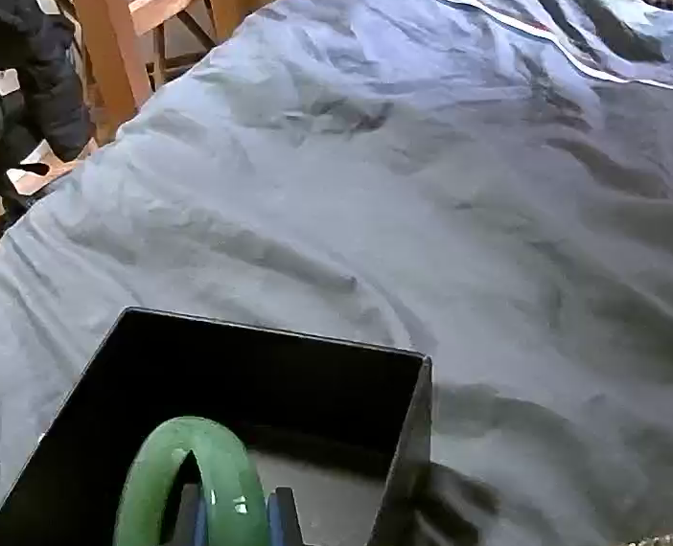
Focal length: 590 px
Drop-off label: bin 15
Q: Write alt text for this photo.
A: A gripper holds a green ring-shaped object at an open black box on a bed-like surface covered in grey fabric.
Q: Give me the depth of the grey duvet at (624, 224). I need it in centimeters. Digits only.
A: 28.3
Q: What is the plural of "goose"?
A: The plural of "goose" is "geese".
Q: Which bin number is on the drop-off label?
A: The label says bin 15.
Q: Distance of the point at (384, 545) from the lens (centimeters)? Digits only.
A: 16.0
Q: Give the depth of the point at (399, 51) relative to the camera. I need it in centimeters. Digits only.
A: 39.9
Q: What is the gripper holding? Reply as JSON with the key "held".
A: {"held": "green ring-shaped object"}
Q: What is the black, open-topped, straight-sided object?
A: It is an open box.
